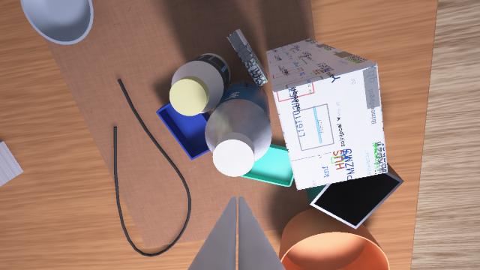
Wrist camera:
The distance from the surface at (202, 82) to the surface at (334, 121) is 120 mm.
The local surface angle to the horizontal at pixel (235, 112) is 60°.
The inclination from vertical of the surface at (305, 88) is 89°.
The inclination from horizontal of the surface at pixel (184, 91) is 0°.
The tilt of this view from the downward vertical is 23°.
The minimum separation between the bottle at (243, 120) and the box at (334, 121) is 10 mm.
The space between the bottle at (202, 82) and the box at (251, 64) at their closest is 20 mm.
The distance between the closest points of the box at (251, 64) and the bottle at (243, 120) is 5 mm.
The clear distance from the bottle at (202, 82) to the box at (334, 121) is 44 mm.
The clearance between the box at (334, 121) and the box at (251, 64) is 5 mm.
